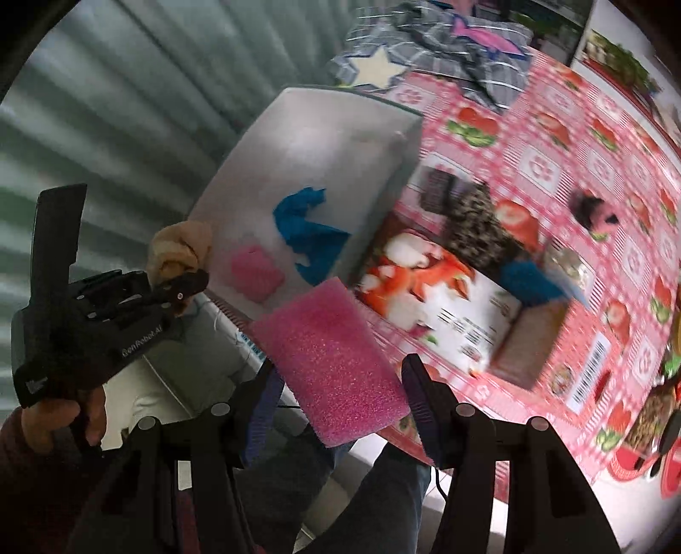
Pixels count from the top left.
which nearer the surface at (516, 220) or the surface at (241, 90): The surface at (516, 220)
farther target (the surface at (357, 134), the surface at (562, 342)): The surface at (357, 134)
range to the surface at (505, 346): 9 in
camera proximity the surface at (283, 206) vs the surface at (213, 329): The surface at (283, 206)
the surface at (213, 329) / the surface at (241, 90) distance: 35 in
